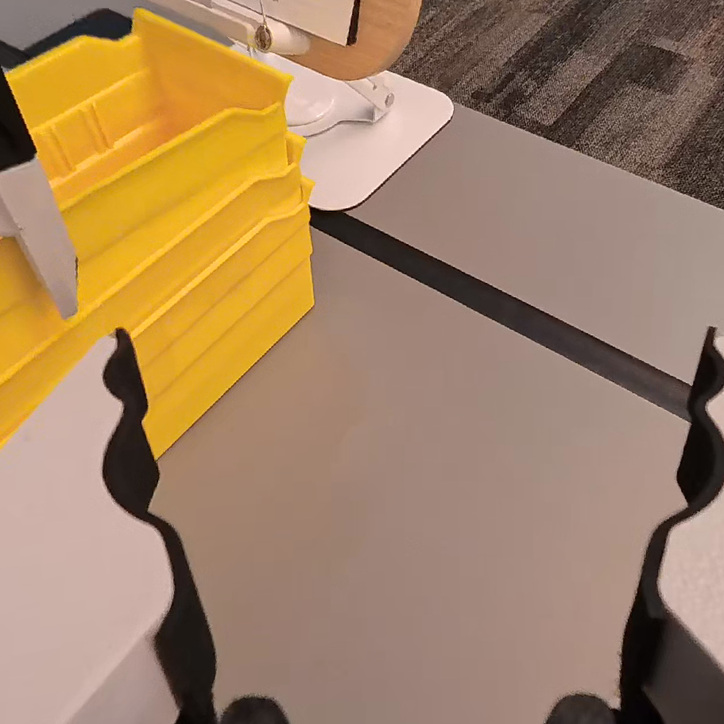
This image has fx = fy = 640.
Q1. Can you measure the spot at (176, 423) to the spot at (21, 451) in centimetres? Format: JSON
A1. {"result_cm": 27.6}

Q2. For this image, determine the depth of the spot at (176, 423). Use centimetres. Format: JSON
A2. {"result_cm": 36.8}

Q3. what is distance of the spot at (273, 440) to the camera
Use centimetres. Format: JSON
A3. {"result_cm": 37.5}

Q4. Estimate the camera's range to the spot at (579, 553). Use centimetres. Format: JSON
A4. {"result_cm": 31.8}

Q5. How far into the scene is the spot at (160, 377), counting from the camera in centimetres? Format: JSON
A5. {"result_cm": 33.4}

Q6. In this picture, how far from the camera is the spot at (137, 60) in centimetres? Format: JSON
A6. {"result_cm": 34.2}

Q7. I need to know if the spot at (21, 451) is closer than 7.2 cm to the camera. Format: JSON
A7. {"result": false}

